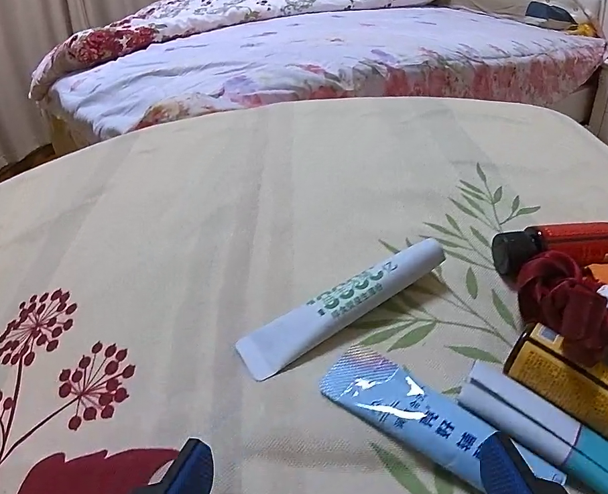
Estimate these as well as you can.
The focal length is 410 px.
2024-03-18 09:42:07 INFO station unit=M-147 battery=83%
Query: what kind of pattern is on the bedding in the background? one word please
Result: floral
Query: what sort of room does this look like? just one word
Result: bedroom
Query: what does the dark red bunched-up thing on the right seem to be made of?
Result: it seems to be made of soft fabric.
Query: How far does the camera sit from the spot at (382, 434)? (in cm) A rough figure will do. Answer in a sentence.
Result: I'd say 12 centimetres.
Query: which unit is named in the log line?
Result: unit M-147
